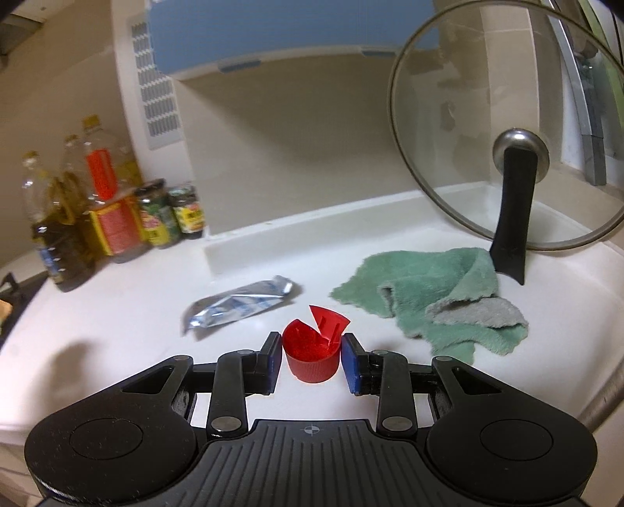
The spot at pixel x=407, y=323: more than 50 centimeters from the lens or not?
no
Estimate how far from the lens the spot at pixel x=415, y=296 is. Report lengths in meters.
~0.259 meters
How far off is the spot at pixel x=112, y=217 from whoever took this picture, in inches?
~17.5 inches
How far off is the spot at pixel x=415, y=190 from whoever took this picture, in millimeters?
~408 millimeters
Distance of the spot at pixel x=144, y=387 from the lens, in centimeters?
~7.1 centimeters
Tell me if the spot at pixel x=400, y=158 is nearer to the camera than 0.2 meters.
no
